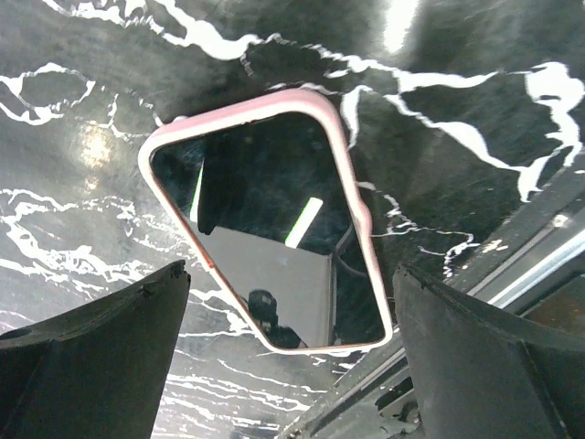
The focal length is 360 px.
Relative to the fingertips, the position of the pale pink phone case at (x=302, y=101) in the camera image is higher.
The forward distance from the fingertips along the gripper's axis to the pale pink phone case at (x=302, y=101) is 2.0 centimeters.
